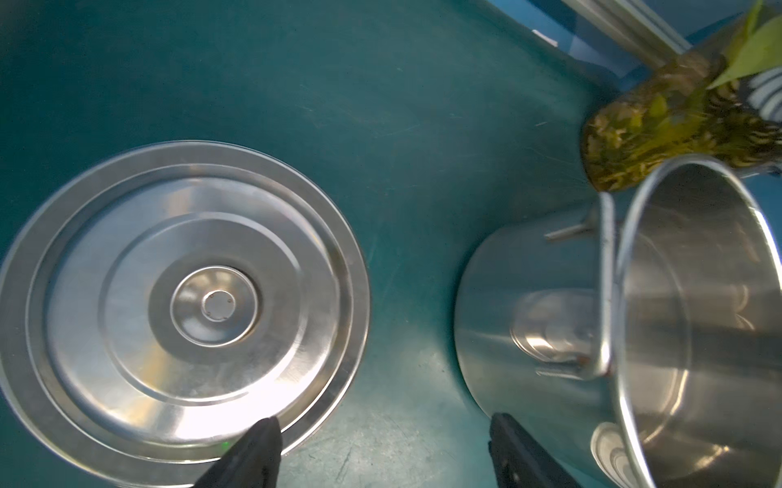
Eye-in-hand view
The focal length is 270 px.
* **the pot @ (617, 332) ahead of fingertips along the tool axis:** 5.2 centimetres.
